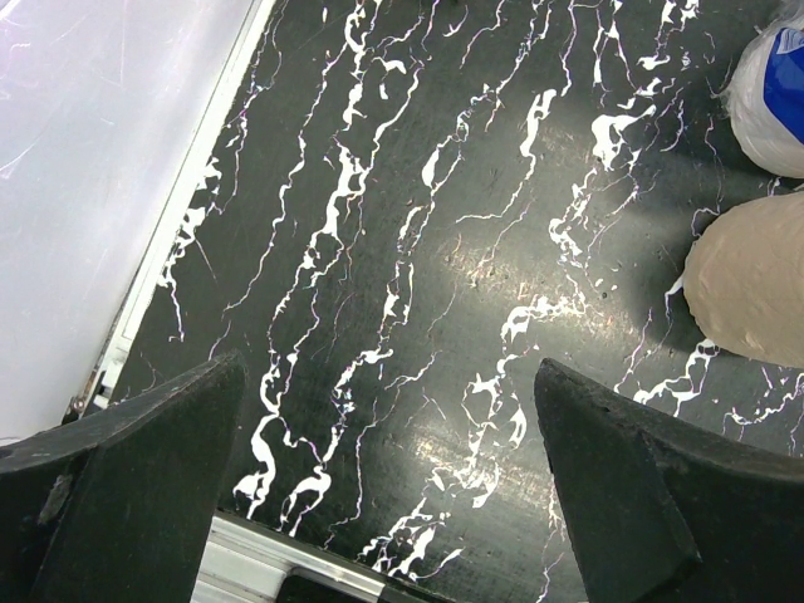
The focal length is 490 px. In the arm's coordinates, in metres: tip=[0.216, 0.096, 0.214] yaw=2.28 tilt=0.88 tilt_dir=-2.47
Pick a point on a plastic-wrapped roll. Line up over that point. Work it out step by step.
Plastic-wrapped roll: at (744, 275)
Where the gripper would land: (380, 333)
Offset right in the image ≈ 0.218 m
Offset up in the image ≈ 0.038 m
Image right, in the arm's axes = (cos(yaw), sin(yaw)) = (cos(2.28), sin(2.28)) = (-0.651, 0.759)
Image up, in the arm's axes = (-sin(yaw), cos(yaw)) = (-0.759, -0.651)
Move = offset right × image right + offset up × image up = 0.218 × (-0.651, 0.759) + 0.038 × (-0.759, -0.651) = (-0.171, 0.141) m
Target = tip + move = (0.216, 0.096) + (-0.171, 0.141) = (0.045, 0.237) m
Length of the move = √((-0.171)² + 0.141²) = 0.222 m
Already lined up (within 0.02 m)? 0.222 ≥ 0.02, so no
